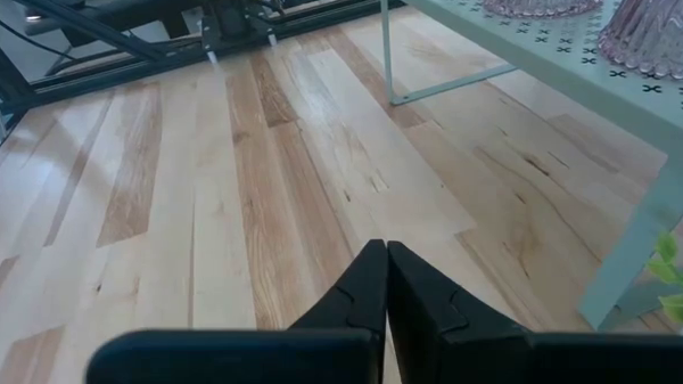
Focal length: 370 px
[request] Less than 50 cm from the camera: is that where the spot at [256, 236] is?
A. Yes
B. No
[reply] A. Yes
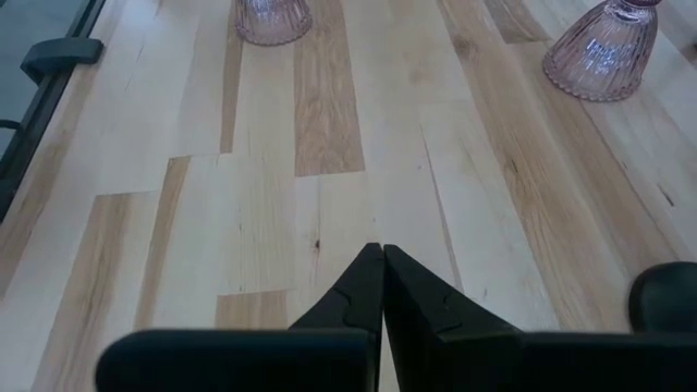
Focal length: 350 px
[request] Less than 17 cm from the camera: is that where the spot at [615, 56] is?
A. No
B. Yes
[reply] A. No
